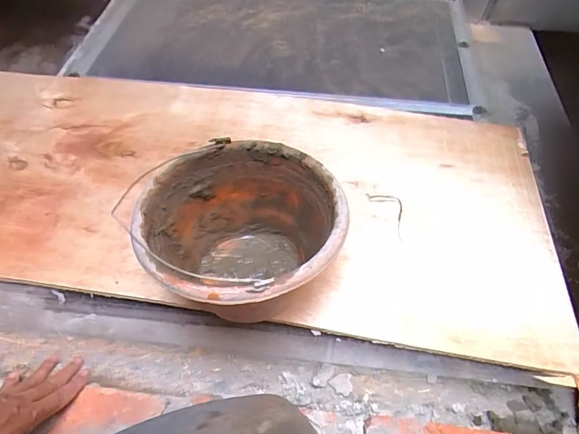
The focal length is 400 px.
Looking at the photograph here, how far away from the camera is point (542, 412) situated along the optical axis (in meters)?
0.596

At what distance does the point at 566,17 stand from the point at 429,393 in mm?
1255

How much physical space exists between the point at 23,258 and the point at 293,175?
1.460 feet

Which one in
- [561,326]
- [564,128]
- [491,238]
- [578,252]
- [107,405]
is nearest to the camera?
[107,405]

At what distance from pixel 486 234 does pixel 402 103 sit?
35.5 centimetres

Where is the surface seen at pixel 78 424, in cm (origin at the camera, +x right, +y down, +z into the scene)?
(-26.0, 25.6, 49.3)

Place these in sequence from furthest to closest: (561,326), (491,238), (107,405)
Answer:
(491,238) > (561,326) > (107,405)

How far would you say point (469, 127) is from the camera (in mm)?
835

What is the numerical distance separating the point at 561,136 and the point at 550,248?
1.502ft

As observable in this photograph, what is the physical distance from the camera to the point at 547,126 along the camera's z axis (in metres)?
0.985

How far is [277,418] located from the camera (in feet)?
1.255

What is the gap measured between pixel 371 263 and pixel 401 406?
0.216m

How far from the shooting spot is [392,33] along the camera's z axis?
1.102 meters

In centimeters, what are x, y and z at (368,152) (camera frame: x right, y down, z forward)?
(15.4, -12.5, 77.8)

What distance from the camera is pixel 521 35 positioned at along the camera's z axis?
1.222 metres

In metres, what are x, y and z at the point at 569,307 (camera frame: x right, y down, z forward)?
(0.413, 0.133, 0.587)

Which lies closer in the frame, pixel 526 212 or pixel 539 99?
pixel 526 212

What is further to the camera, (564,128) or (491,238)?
(564,128)

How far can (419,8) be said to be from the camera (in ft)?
3.873

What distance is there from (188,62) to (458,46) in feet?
2.319

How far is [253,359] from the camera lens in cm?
61.9

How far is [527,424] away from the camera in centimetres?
58.9

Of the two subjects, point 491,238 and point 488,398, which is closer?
point 488,398
